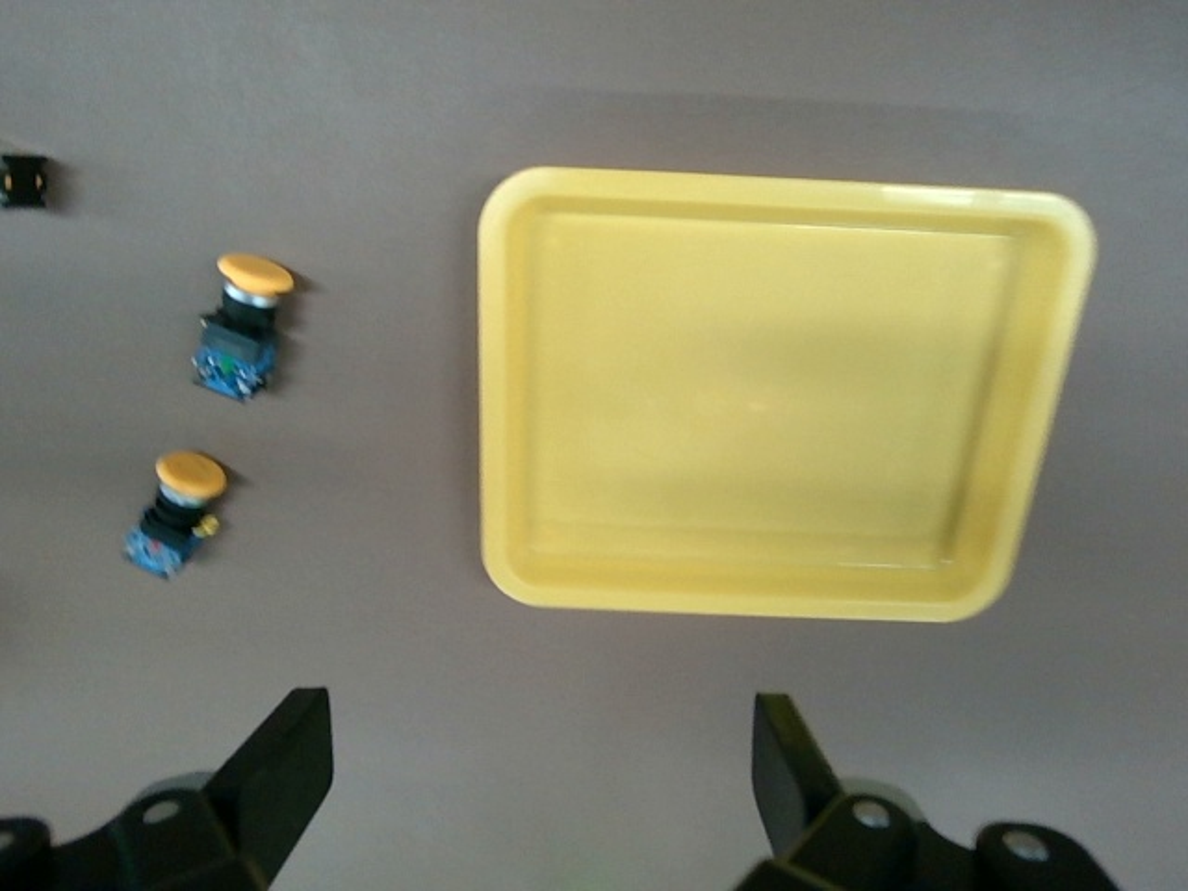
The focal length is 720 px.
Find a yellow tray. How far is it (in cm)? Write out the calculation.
Location: (769, 394)
Endpoints: (481, 383), (1052, 411)
Size in pixels = √((1052 - 481)² + (411 - 383)²) = 572 px
Physical size ≈ 33.5 cm
Depth = focal length · physical size / size in pixels = 720 · 33.5 / 572 = 42.2 cm
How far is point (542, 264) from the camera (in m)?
0.417
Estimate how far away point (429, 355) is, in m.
0.438
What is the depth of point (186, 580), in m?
0.493
